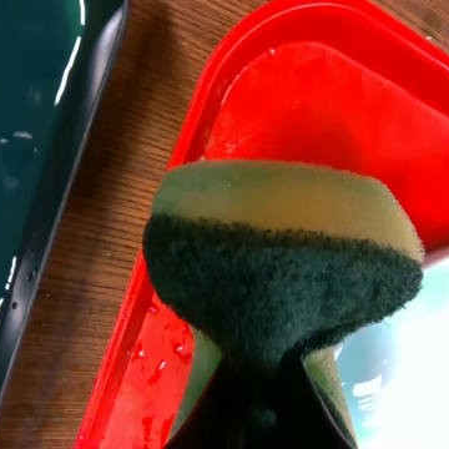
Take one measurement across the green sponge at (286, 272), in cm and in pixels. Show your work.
Physical span ≈ 5.3 cm
Edge pixels: (153, 210), (382, 317)
Span in pixels = sqrt((382 - 153)^2 + (317 - 210)^2) = 253 px
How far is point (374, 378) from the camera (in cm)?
21.6
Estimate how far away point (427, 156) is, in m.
0.186
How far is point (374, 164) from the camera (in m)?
0.177
